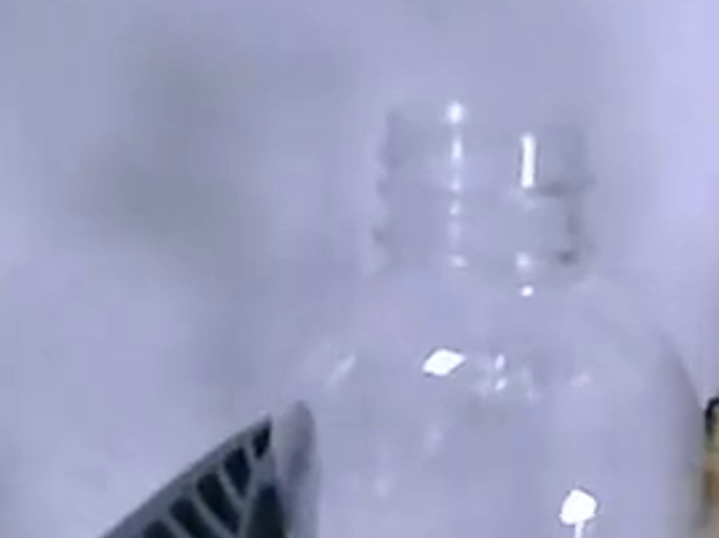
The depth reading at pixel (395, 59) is 13 centimeters.
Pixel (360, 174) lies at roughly 14 centimeters from the camera.
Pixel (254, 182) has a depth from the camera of 14 centimeters.
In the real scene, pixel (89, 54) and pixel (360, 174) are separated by 3 centimeters, point to point.
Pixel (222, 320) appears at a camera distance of 14 centimeters.
